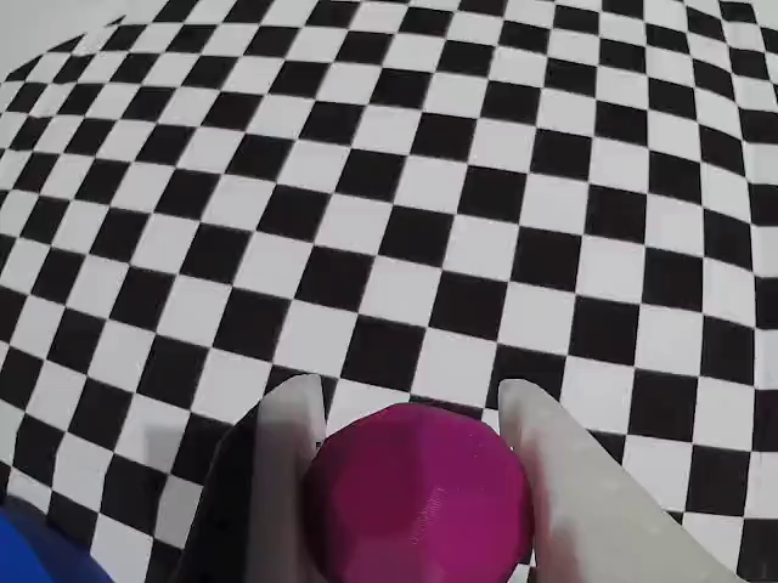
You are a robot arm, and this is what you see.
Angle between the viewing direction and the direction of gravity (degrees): 28
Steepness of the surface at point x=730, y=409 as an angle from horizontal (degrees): 0
